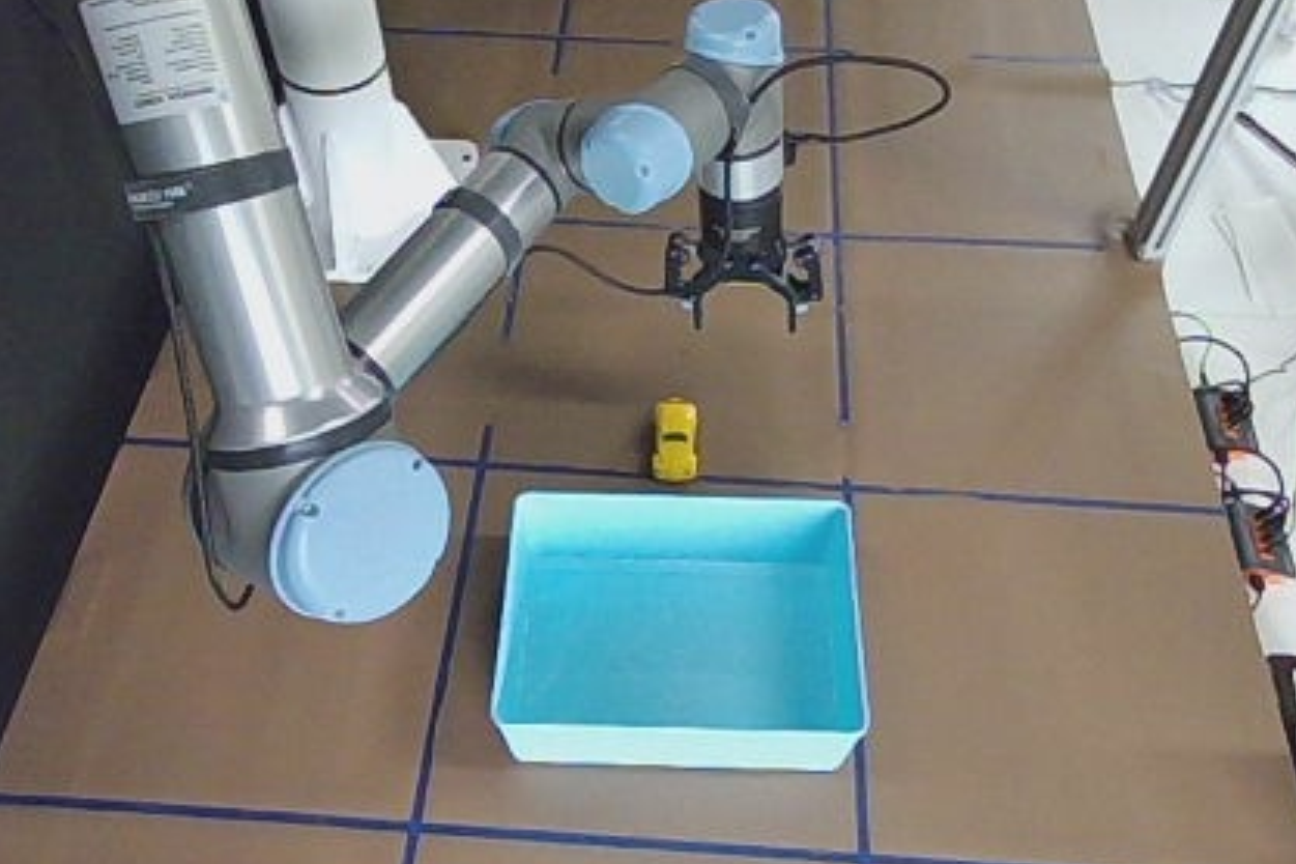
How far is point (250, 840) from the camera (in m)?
1.015
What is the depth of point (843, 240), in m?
1.455
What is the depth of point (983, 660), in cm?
111.8
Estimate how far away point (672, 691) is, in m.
1.093
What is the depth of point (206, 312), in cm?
65.7
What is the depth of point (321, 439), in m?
0.673
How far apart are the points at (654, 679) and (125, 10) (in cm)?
71.6
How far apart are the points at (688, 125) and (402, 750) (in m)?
0.607
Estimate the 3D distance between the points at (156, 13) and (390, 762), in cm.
67.5
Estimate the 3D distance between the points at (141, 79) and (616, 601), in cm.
67.8
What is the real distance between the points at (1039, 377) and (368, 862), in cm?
90.5
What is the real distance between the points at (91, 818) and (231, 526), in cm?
46.3
